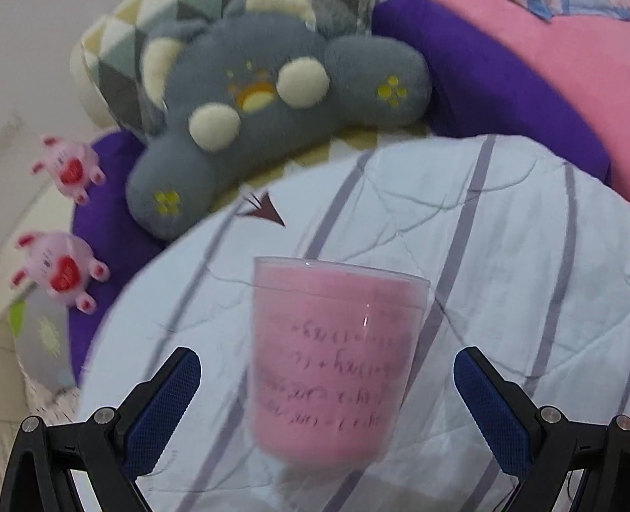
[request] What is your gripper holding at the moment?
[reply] Nothing
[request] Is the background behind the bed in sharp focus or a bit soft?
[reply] A bit soft
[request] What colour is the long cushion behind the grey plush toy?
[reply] Purple
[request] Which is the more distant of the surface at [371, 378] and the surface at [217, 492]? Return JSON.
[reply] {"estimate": "surface at [217, 492]"}
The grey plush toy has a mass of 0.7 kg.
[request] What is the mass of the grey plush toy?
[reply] 0.7 kg
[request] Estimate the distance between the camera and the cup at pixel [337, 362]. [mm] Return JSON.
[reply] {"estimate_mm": 85}
